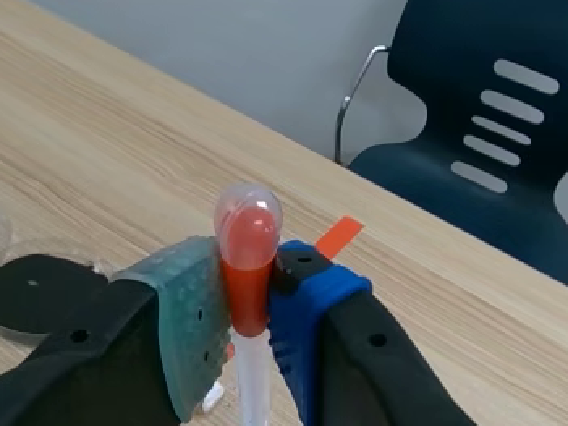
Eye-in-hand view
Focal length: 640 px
The estimated depth of pixel (262, 83) from the camera is 123.8 cm.
The scene depth at pixel (377, 21) is 115.3 cm.
From the lens, pixel (127, 23) is about 116.4 cm away.
The distance separating pixel (262, 83) and pixel (314, 297) is roughly 117.8 cm.
